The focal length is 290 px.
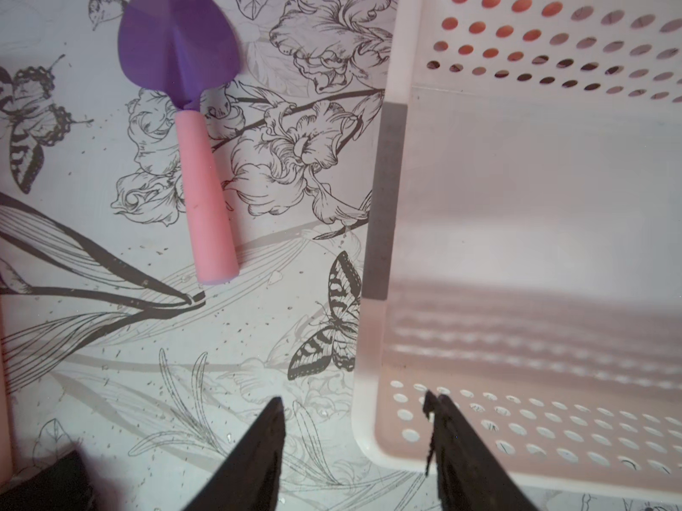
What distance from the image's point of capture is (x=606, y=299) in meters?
0.192

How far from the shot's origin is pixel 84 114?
0.708 ft

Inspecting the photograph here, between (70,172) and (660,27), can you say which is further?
(70,172)

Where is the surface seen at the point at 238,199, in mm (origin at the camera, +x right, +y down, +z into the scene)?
(-73, -37, 209)

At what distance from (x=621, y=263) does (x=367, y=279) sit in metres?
0.199

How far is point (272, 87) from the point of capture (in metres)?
0.209

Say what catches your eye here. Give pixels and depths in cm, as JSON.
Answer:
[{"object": "white basket", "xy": [369, 354], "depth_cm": 12.2}, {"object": "pink handle", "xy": [205, 177], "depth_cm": 18.5}]

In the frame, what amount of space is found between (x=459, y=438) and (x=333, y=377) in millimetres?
140

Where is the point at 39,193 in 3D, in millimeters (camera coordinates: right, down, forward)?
(-213, -42, 217)

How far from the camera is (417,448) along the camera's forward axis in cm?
12.7

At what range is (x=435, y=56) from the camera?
0.173 m

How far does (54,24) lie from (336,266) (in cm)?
26.1

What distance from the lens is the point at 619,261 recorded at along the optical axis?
0.191m

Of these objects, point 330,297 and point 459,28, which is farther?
point 330,297

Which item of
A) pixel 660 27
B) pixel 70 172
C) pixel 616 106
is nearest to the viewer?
pixel 660 27

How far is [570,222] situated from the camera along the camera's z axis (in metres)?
0.192

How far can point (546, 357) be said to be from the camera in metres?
0.194

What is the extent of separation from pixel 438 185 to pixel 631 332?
0.550ft
